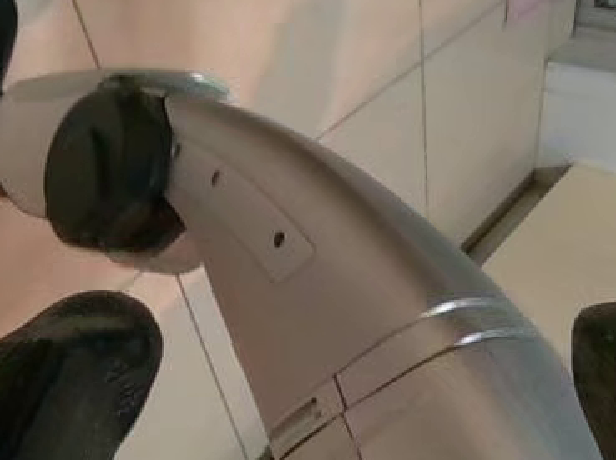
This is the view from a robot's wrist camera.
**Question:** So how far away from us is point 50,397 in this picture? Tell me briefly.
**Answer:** Along the camera's viewing axis, point 50,397 is 7.1 cm out.

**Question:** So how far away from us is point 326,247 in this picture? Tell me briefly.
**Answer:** Along the camera's viewing axis, point 326,247 is 21.0 cm out.

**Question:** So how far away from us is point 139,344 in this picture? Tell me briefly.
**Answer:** Along the camera's viewing axis, point 139,344 is 9.5 cm out.

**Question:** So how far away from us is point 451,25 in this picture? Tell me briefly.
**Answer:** Along the camera's viewing axis, point 451,25 is 103.8 cm out.

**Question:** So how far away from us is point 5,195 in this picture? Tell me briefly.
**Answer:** Along the camera's viewing axis, point 5,195 is 44.5 cm out.

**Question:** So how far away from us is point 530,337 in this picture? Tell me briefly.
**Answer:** Along the camera's viewing axis, point 530,337 is 18.5 cm out.

